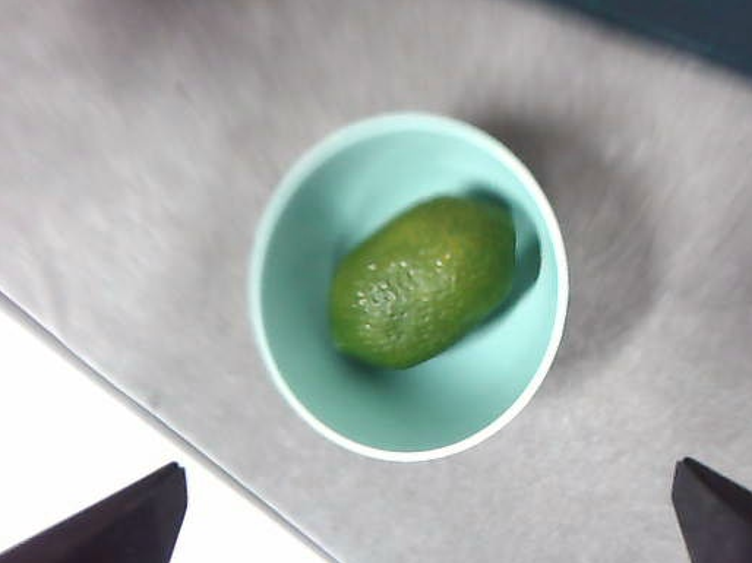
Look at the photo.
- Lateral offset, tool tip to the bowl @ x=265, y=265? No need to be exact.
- Left 7 cm
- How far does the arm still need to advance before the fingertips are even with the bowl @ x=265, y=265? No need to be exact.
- 15 cm
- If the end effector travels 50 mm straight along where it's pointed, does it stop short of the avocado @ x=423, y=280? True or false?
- True
